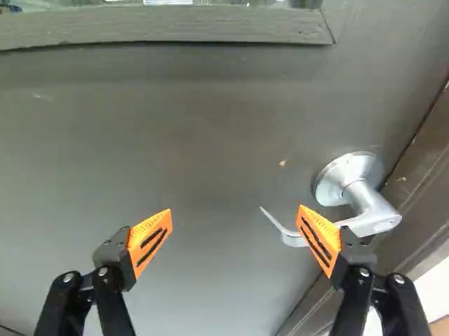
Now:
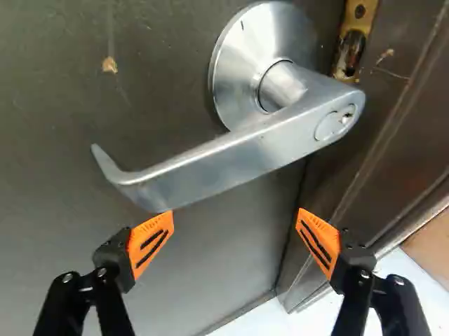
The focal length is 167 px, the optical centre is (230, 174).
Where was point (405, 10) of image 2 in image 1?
[414, 164]
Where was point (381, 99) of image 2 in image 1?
[397, 198]
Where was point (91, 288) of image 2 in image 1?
on the gripper
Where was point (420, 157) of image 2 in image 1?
[413, 234]
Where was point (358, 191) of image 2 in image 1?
[376, 246]
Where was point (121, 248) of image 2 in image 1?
on the gripper
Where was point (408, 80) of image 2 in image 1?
[411, 194]
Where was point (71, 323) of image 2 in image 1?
on the gripper
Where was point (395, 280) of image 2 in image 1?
on the gripper
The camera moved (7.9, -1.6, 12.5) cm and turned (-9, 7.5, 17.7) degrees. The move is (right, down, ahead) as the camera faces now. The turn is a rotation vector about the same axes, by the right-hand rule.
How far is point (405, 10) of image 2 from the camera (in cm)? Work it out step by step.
In image 1: (414, 164)
Lens distortion: too large to triangulate
Depth ≈ 8.2 cm
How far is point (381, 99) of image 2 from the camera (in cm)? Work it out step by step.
In image 1: (397, 198)
Lens distortion: small
Without the rotation = (397, 198) rotated by (9, -7.5, -17.7) degrees = (356, 127)
Shift in y = 127 - 99 = 28 px
Pixels from centre = 127 - 174 = -47 px
Depth = (focal length * move down - pixels from centre * move ahead) / shift = (167 * (-1.6) - (-47) * 12.5) / 28 = (-267.2 - (-587.5)) / 28 = 320.3 / 28 = 11.4 cm
